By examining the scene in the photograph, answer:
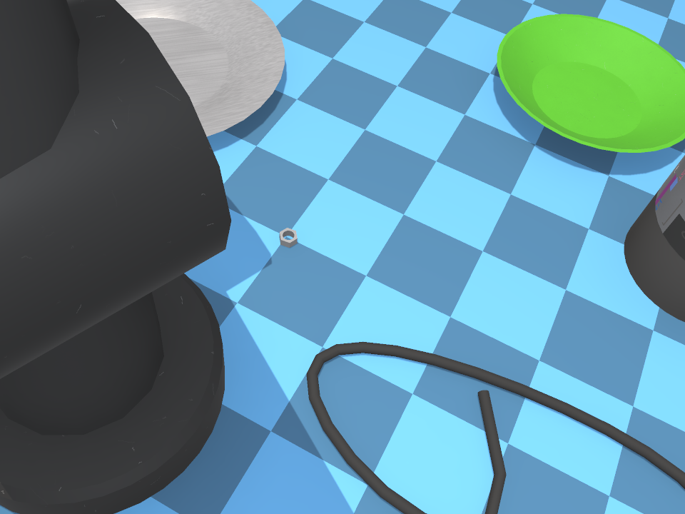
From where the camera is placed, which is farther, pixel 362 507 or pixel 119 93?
pixel 362 507

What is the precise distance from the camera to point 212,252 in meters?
0.23

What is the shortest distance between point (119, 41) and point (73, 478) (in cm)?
17.6

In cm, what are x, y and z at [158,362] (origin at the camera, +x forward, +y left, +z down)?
(29.4, 8.1, 4.6)

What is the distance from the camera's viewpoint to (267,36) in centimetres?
47.3

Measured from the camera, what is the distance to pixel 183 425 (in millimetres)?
285

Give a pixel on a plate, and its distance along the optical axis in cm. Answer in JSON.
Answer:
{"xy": [595, 82], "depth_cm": 49.8}

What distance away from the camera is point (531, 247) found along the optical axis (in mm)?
406

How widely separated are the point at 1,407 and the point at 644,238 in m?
0.34

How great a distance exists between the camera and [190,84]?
0.45 meters

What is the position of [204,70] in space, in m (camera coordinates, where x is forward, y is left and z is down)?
(0.460, 0.095, -0.129)

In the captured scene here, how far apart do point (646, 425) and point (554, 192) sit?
0.16 metres

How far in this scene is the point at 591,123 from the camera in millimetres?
471

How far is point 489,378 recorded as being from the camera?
347 mm

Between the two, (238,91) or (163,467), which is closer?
(163,467)

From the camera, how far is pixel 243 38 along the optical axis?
475 mm

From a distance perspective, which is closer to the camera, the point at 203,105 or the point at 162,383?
the point at 162,383

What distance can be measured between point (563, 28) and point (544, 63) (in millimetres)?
34
